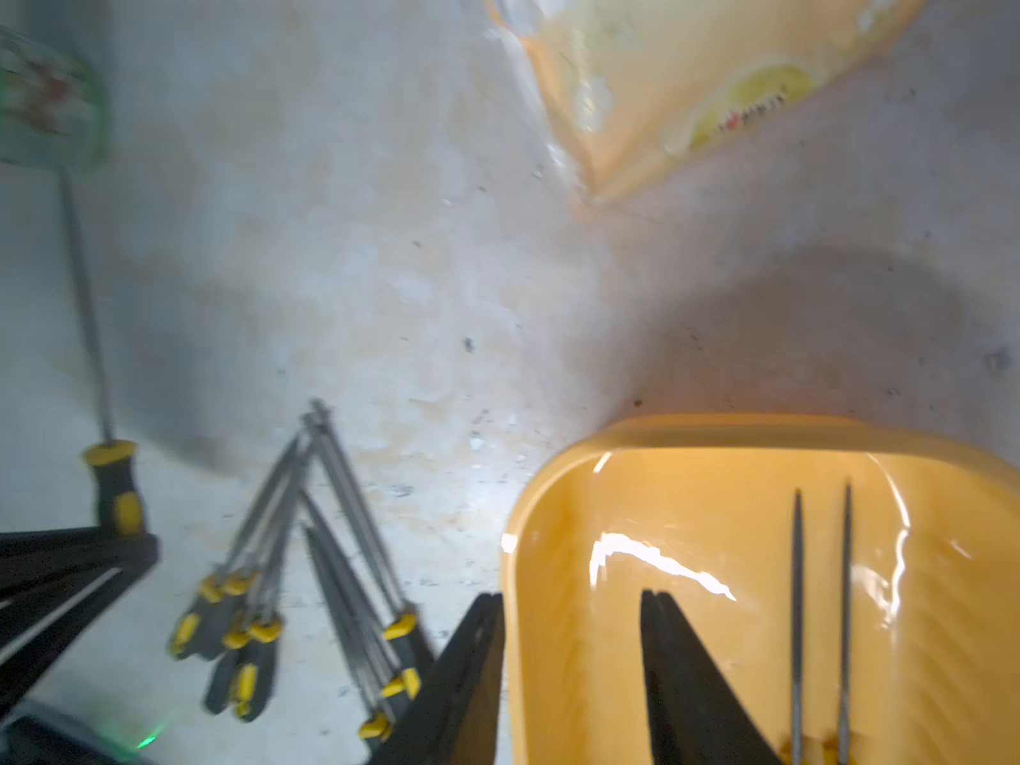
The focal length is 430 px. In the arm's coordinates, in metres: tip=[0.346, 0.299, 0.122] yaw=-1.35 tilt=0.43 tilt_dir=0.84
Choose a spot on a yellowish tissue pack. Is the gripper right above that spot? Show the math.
Yellowish tissue pack: at (645, 81)
Where the gripper would land: (620, 464)
Error right in the image ≈ 0.010 m
Error up in the image ≈ 0.133 m
Image right, in the arm's axes = (cos(yaw), sin(yaw)) = (cos(-1.35), sin(-1.35)) = (0.219, -0.976)
Image up, in the arm's axes = (-sin(yaw), cos(yaw)) = (0.976, 0.219)
Move = error right × image right + error up × image up = 0.010 × (0.219, -0.976) + 0.133 × (0.976, 0.219) = (0.132, 0.019) m
Target = tip + move = (0.346, 0.299) + (0.132, 0.019) = (0.478, 0.318) m
Distance to move = √(0.132² + 0.019²) = 0.133 m
Lined up (within 0.02 m)? 0.133 ≥ 0.02, so no
